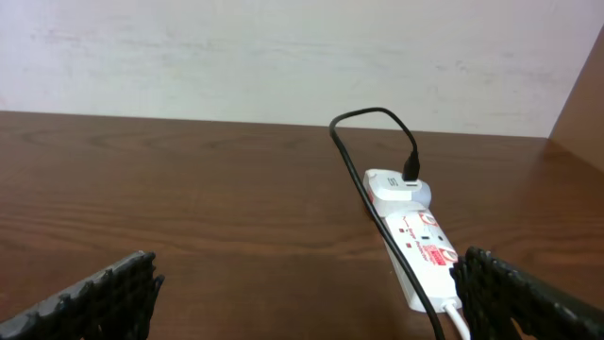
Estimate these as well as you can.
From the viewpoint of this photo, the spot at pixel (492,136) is 62.1 cm away.
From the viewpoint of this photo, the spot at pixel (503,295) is 7.7 cm away.
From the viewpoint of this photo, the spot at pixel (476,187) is 45.0 cm away.
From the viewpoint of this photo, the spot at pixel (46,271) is 29.2 cm away.
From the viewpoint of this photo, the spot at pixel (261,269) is 30.3 cm away.
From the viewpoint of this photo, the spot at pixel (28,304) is 26.1 cm away.
